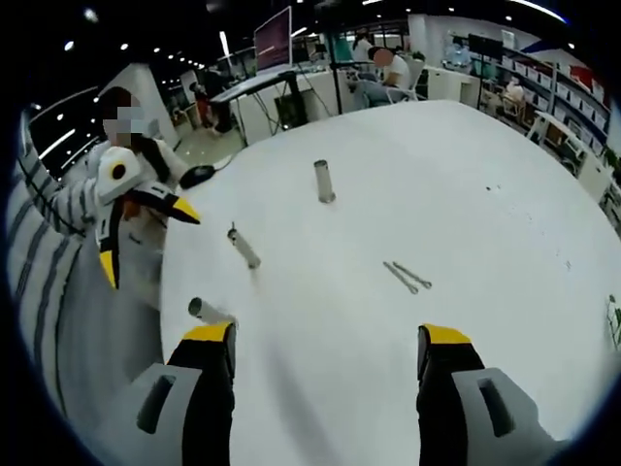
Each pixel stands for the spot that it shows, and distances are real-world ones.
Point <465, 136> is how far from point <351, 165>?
368 mm
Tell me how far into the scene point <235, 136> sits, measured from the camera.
2867 mm
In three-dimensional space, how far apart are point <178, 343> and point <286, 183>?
314 mm
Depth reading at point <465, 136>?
409 mm
